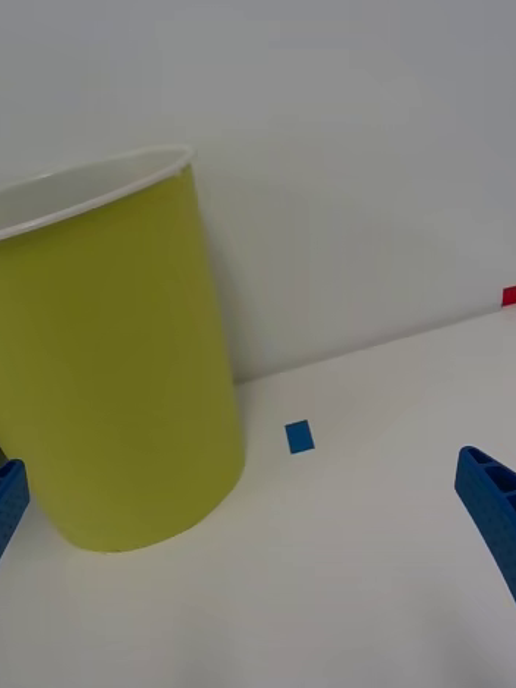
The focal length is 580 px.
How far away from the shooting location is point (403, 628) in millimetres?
301

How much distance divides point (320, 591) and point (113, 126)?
34.7cm

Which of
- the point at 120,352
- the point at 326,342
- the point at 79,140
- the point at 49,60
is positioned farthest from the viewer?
the point at 326,342

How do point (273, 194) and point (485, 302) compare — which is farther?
point (485, 302)

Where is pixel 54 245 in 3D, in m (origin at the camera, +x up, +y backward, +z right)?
(0.048, -0.277, -0.100)

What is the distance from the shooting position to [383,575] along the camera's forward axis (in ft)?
1.08

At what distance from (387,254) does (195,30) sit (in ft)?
0.81

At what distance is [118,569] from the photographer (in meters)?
0.38

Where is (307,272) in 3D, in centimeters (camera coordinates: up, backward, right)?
(6.4, -51.0, 4.3)

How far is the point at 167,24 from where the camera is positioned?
39.6 cm

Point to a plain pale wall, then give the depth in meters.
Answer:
[333,9], 0.410 meters

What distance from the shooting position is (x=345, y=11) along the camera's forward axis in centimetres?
41.2

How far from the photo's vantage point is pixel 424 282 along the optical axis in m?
0.54

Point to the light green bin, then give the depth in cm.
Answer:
(100, 376), 32.5 cm

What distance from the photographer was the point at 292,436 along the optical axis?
18.10 inches

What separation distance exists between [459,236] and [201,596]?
36.9cm

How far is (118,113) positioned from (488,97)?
30.1 centimetres

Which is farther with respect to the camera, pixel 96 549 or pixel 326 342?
pixel 326 342

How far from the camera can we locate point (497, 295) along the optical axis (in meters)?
0.55
